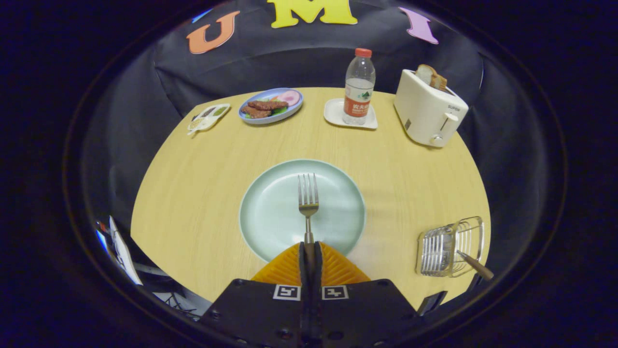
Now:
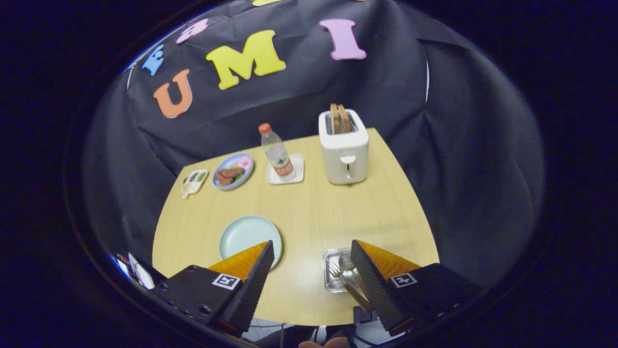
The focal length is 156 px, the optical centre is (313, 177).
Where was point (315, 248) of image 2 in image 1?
[403, 217]
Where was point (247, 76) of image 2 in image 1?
[309, 20]
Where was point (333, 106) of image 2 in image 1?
[424, 66]
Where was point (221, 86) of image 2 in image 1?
[274, 25]
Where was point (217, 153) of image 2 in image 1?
[246, 91]
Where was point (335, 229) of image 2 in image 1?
[423, 194]
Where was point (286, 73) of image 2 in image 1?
[355, 28]
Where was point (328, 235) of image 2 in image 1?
[417, 201]
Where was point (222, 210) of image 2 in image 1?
[248, 151]
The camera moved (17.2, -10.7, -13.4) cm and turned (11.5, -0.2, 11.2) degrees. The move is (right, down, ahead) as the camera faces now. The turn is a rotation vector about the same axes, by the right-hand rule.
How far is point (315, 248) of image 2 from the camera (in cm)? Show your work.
Same point in image 1: (403, 217)
Lens distortion: too large to triangulate
Depth ≈ 34.8 cm
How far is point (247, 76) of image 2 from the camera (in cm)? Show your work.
Same point in image 1: (309, 20)
Lens distortion: too large to triangulate
Depth ≈ 51.6 cm
